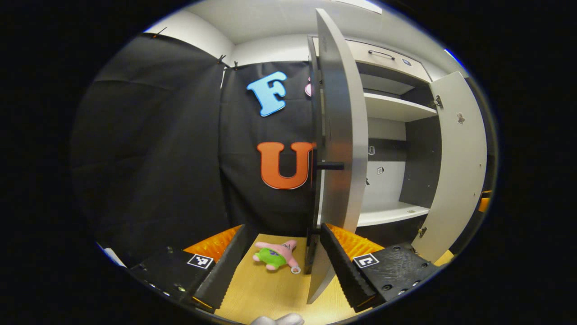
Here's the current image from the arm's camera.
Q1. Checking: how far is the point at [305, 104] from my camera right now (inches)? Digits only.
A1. 27.8

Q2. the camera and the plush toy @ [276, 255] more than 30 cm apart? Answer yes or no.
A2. Yes.

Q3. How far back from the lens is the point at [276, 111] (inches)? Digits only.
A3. 28.6

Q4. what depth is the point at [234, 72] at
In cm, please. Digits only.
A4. 71.6

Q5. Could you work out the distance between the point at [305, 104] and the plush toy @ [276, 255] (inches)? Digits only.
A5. 32.1

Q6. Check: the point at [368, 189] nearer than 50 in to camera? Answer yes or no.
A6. Yes.

